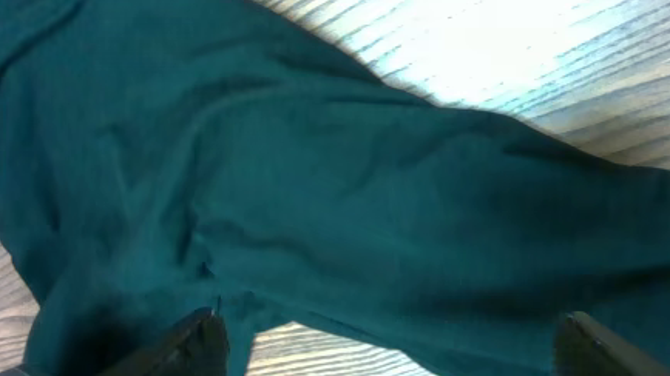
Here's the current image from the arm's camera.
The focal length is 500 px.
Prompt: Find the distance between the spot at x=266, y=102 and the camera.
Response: 276 mm

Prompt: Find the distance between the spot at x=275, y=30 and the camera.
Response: 269 mm

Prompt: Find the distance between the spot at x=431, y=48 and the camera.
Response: 244 mm

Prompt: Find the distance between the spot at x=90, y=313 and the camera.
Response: 355 mm

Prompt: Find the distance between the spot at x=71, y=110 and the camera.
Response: 330 mm

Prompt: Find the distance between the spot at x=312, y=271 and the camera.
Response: 279 mm

